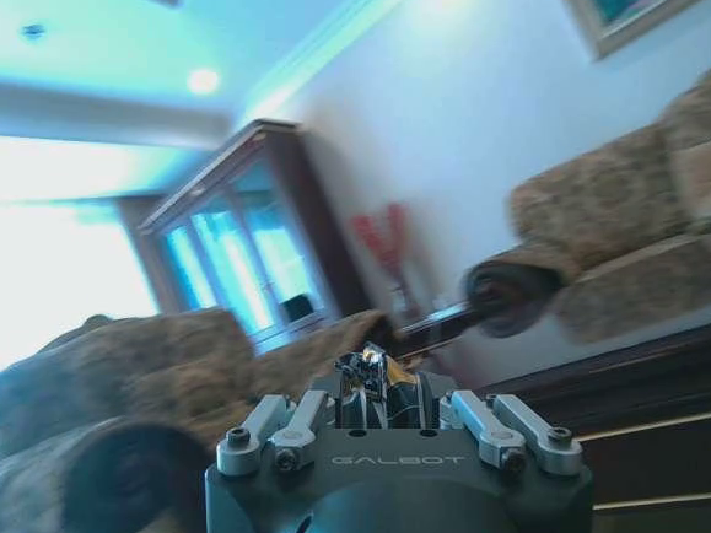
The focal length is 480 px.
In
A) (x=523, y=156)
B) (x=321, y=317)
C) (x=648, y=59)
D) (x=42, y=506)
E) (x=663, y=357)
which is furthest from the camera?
(x=321, y=317)

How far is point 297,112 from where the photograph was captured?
3.38 metres

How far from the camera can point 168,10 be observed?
2.48 m

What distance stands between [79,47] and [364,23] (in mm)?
1607

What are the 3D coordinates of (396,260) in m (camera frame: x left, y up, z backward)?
(-0.245, 0.033, -2.927)

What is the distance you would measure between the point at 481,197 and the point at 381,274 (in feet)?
2.76

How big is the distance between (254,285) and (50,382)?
6.353 feet

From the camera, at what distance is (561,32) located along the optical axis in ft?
7.90

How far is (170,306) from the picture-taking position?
3.77 m

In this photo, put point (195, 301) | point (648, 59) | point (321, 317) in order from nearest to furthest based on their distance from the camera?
point (648, 59) < point (321, 317) < point (195, 301)

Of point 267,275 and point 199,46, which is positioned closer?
point 199,46

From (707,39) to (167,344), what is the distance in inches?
101.93

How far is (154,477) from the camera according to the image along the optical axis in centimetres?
93.8

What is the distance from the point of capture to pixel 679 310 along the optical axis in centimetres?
60.4

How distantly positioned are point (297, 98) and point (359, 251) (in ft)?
3.77

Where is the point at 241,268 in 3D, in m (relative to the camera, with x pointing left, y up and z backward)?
(0.798, -0.014, -3.365)

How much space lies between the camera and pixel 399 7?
112.81 inches

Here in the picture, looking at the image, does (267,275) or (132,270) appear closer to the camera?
(267,275)

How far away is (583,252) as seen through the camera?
7.092ft

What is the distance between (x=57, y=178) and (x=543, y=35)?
3127 mm

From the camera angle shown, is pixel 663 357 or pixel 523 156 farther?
pixel 523 156

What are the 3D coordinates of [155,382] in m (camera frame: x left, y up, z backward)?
(0.656, -0.381, -1.562)

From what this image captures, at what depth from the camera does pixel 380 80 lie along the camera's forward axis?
2999mm
